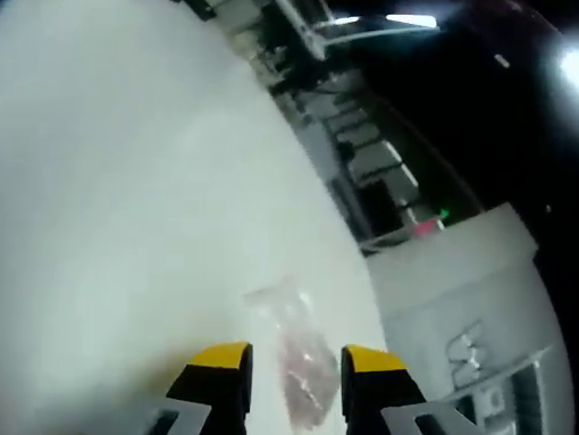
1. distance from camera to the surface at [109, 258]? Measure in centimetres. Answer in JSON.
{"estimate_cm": 7.7}
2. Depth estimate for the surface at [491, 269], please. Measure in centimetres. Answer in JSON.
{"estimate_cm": 178.5}
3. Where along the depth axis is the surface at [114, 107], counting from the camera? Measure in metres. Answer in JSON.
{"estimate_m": 0.099}
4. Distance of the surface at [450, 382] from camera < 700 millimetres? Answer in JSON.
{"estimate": false}
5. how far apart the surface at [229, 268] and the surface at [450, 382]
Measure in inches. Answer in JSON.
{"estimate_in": 101.9}
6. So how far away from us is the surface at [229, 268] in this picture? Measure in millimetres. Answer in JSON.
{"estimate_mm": 151}
